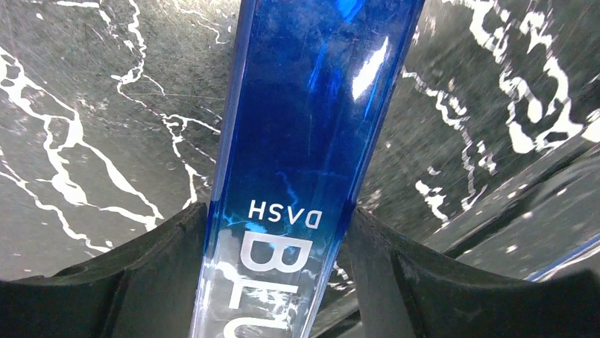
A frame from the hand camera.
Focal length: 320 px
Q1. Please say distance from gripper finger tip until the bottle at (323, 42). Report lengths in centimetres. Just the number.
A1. 7.6

